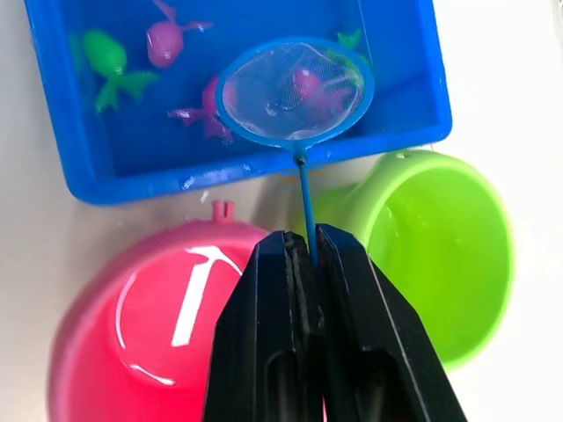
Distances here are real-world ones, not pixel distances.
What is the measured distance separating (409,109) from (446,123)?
0.024 meters

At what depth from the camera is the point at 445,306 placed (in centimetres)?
20.9

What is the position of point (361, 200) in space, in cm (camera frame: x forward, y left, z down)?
(16.2, -3.8, -0.4)

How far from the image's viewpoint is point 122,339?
0.185 meters

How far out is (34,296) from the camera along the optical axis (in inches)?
6.70

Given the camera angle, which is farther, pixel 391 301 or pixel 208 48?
pixel 208 48

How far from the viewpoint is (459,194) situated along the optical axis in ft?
0.633

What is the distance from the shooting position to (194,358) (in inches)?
7.97

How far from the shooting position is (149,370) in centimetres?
19.2

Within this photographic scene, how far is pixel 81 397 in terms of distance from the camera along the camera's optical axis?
0.128 m

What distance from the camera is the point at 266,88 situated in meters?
0.174

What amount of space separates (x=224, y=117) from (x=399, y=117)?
0.113 metres

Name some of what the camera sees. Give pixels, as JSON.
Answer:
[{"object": "small blue net", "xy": [296, 92]}]

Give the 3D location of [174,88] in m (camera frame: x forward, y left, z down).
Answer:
(0.191, 0.060, -0.067)

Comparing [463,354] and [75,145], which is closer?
[75,145]

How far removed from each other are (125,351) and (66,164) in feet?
0.361

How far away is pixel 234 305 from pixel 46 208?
154 mm

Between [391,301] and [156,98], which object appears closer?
[391,301]
